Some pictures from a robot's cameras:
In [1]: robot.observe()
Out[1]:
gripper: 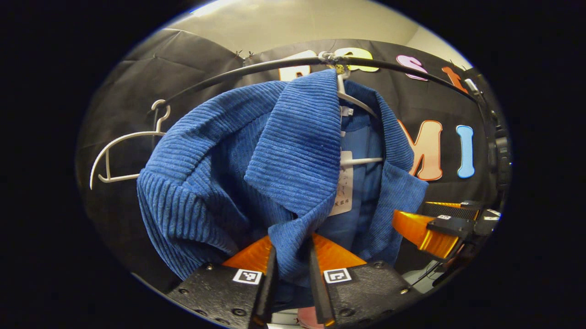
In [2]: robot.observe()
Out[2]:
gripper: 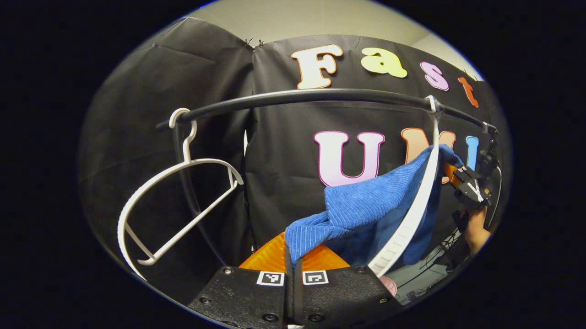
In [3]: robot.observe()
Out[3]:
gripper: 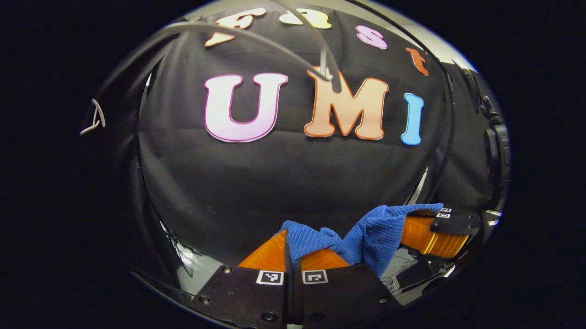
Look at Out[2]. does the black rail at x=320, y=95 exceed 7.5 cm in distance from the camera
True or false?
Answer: True.
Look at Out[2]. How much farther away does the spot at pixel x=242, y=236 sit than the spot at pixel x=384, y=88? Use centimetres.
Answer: 22.8 cm behind.
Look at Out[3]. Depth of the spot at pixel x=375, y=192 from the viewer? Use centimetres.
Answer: The camera is 58.6 cm from the spot at pixel x=375, y=192.
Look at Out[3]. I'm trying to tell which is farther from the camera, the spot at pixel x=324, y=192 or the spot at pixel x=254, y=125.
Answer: That would be the spot at pixel x=324, y=192.
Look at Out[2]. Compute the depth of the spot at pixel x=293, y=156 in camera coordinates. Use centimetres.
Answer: Roughly 66.0 cm from the viewpoint.
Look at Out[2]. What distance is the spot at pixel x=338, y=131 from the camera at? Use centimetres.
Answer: The depth is 58.4 cm.
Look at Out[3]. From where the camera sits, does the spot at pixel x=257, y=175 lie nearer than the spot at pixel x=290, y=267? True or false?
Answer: False.
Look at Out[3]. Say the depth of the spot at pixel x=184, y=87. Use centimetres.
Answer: Depth: 36.7 cm.
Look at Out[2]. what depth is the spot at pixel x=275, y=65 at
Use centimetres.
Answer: The spot at pixel x=275, y=65 sits about 63.4 cm away.
